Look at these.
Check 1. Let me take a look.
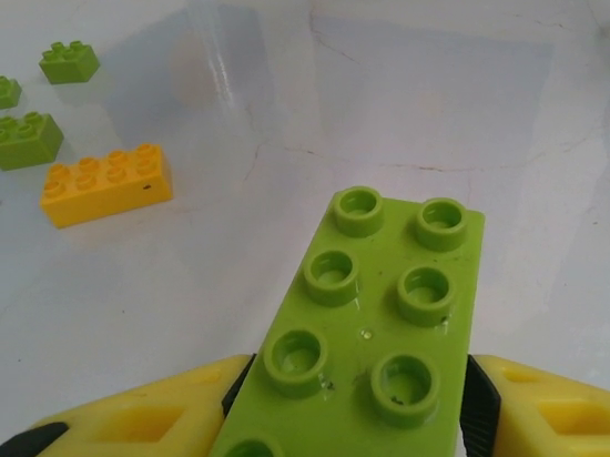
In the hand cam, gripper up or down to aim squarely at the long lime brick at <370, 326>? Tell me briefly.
Direction: up.
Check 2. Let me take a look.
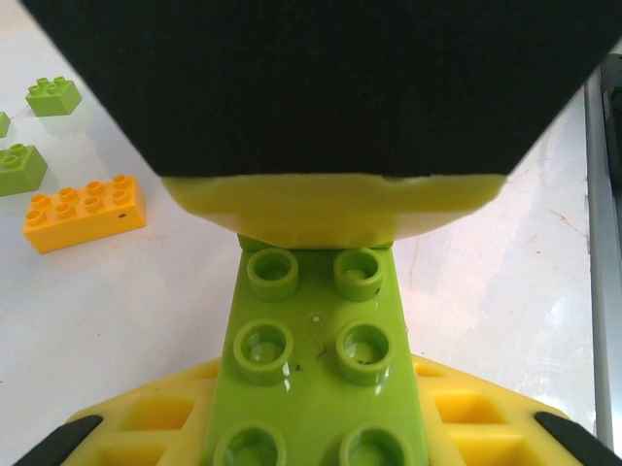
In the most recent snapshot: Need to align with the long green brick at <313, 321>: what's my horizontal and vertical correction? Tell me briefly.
0.0 in left and 1.2 in up.
